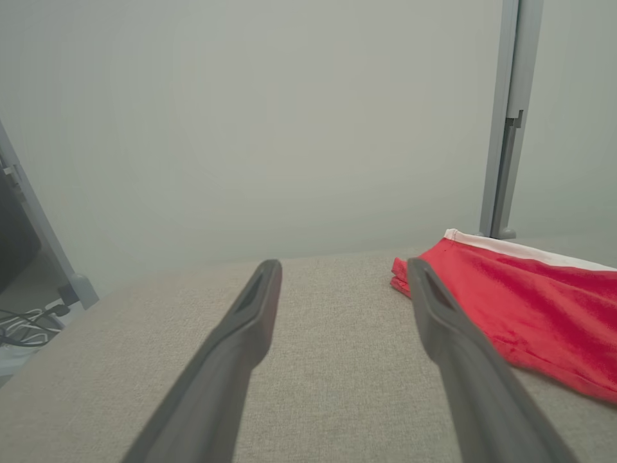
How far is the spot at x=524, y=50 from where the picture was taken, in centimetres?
Roughly 52.2 centimetres.

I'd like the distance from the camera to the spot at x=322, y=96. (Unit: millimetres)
Roughly 581 millimetres.

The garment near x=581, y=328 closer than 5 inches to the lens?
No.

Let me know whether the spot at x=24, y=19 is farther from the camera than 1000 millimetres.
No.

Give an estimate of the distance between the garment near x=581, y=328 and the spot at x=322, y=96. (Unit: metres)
Roughly 0.522 metres.

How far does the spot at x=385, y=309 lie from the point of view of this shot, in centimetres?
Roughly 30.0 centimetres.

